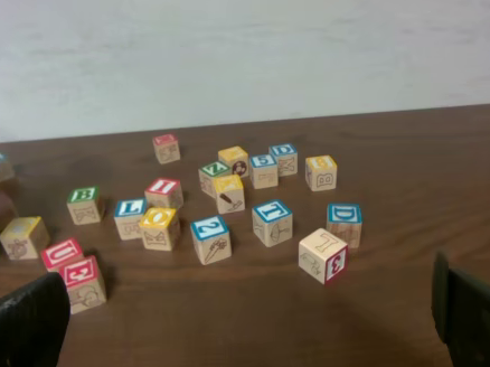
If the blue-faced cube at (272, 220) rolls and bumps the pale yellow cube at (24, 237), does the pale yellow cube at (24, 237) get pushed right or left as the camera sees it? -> left
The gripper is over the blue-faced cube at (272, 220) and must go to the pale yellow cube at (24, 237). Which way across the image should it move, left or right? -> left
